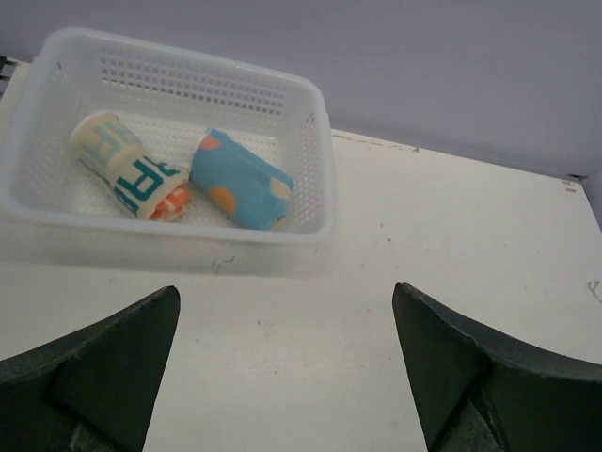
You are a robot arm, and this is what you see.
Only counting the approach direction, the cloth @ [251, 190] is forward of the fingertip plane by 26.9 centimeters.
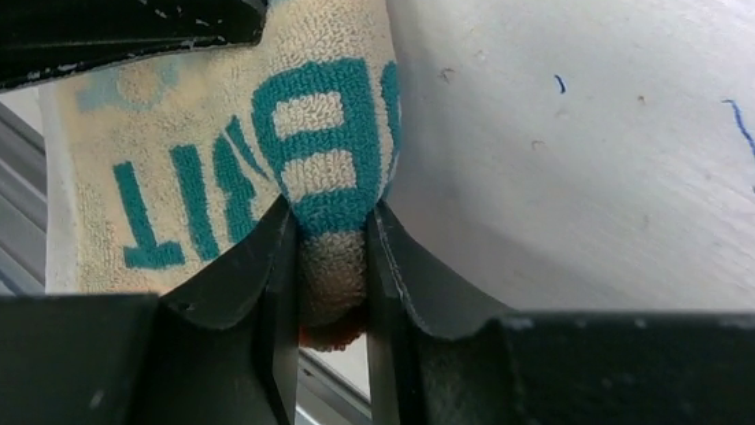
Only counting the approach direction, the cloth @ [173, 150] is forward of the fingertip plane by 2.7 centimeters.
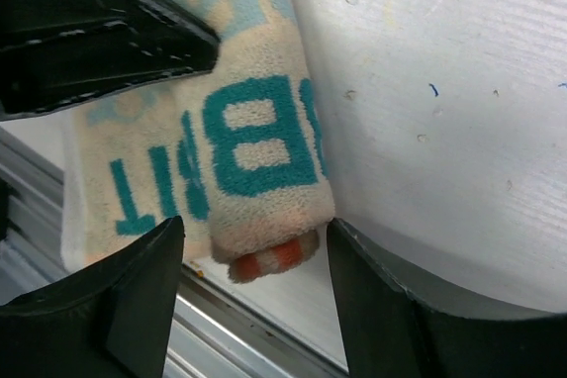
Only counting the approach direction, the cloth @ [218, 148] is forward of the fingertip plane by 1.5 centimeters.
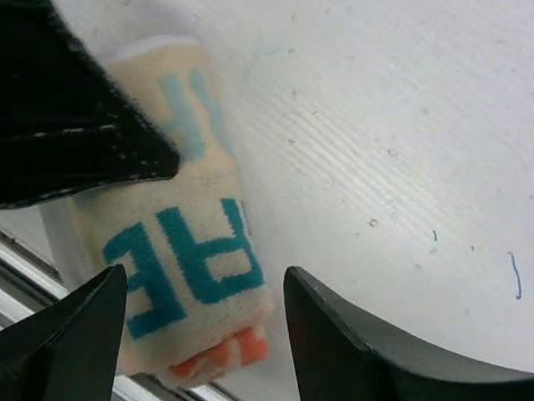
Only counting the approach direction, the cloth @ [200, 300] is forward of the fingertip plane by 0.8 centimeters.
